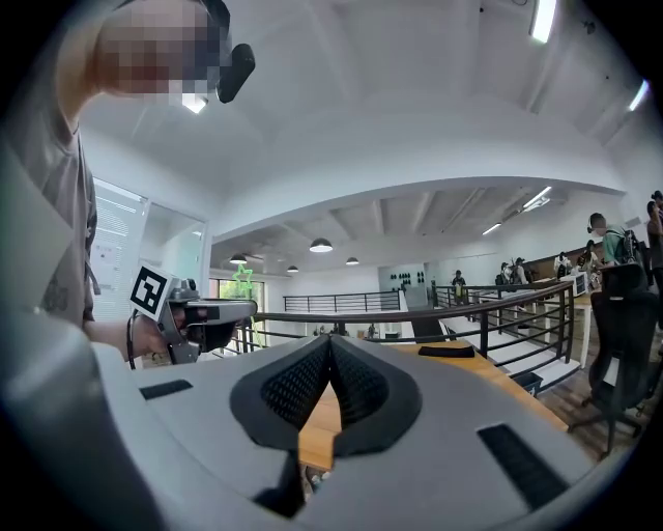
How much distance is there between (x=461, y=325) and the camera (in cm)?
343.7

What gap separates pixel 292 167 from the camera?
5.944ft

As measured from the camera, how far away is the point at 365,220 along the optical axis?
5.234 meters

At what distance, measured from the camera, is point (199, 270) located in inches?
73.51

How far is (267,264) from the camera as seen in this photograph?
5.376 meters

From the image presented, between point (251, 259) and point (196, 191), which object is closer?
point (196, 191)

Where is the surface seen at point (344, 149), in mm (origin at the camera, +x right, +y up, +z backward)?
(131, 1295, -1582)

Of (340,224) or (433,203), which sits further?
(340,224)

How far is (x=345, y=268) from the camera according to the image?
706.7cm

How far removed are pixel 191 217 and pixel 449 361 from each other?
325.2cm

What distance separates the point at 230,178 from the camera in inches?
92.61

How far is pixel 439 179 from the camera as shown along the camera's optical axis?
1165mm

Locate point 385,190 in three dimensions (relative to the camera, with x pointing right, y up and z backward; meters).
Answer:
(0.500, 0.682, -1.371)

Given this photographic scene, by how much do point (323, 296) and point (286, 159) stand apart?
6.090 metres

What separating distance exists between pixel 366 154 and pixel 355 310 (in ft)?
20.139

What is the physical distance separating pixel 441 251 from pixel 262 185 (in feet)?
21.971

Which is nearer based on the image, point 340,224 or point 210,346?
point 210,346

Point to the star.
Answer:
(242, 276)
